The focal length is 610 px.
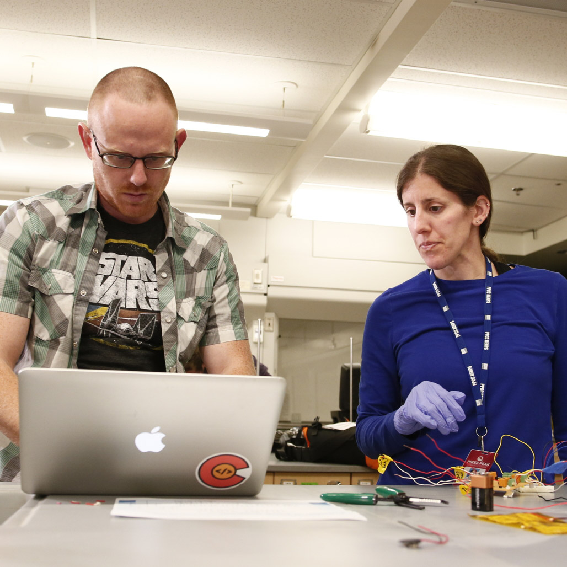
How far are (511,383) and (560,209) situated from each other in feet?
15.5

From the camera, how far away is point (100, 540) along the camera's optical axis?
0.55m

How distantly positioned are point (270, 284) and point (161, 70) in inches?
88.2

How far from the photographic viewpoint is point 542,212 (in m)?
5.56

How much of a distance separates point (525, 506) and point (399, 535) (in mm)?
382

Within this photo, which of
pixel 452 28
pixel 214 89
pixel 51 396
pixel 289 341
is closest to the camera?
pixel 51 396

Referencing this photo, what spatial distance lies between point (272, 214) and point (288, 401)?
1716 mm

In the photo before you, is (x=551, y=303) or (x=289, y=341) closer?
(x=551, y=303)

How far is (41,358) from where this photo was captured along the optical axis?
48.1 inches

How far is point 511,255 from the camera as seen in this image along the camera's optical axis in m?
6.24

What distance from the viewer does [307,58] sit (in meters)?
3.31

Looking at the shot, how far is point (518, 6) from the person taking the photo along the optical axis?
9.27 feet

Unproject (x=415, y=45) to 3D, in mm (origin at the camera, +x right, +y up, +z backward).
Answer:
(650, 1170, -2996)

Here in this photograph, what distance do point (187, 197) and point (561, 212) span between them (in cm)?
340

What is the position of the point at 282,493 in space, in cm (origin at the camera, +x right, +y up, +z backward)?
(0, -33, -95)

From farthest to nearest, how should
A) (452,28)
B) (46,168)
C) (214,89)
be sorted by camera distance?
(46,168) > (214,89) > (452,28)

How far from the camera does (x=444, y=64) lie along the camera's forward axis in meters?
3.32

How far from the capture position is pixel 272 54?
3270 mm

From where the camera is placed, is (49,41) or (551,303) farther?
(49,41)

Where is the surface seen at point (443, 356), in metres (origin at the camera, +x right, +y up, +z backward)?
(0.35, -0.16, -1.34)

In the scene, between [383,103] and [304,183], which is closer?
[383,103]

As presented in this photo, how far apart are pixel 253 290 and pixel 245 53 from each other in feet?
7.68

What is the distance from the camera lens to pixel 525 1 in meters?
2.80
